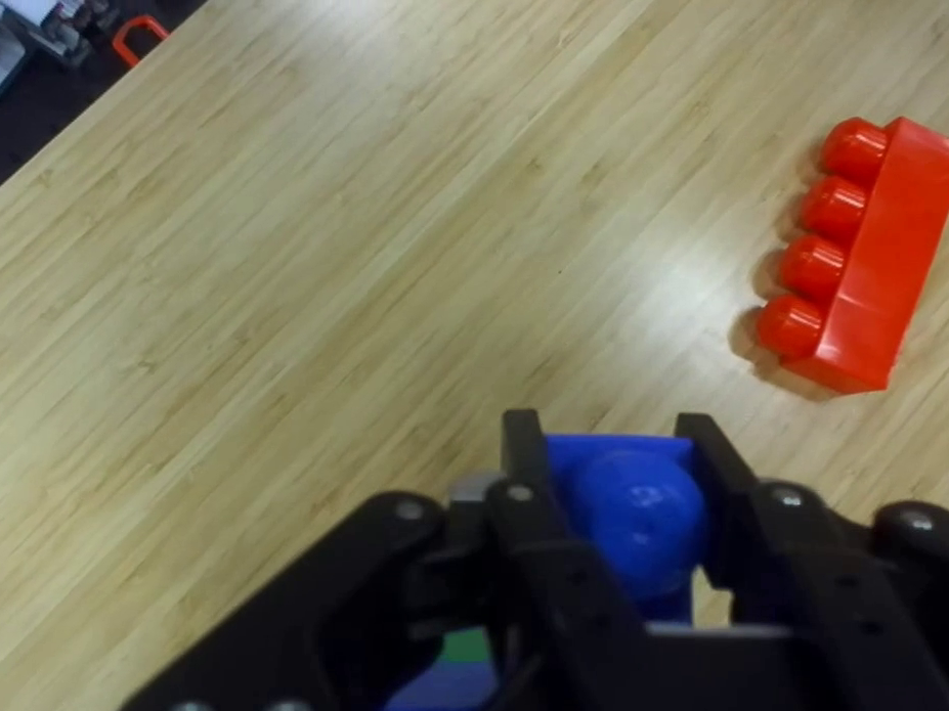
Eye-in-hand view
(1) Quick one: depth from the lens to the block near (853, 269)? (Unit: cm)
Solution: 33.9 centimeters
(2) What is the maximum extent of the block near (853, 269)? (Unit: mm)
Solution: 129 millimeters
